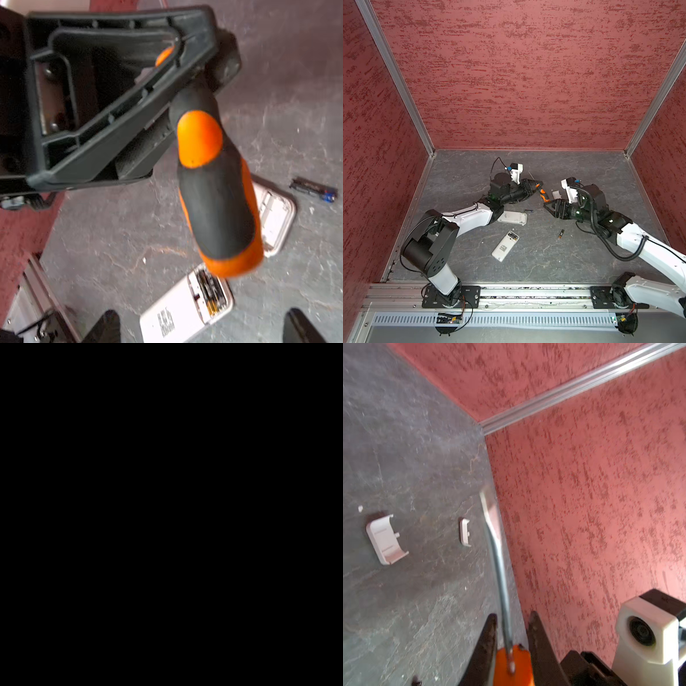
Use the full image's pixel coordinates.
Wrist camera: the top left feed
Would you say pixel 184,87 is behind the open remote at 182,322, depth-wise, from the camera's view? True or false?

false

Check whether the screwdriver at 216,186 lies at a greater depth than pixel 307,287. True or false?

false

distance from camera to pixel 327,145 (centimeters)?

Around 27 centimeters.

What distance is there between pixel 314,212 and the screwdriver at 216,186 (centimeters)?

Looks like 21 centimeters.

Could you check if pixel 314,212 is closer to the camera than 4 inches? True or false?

false

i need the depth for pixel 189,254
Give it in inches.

About 14 inches.

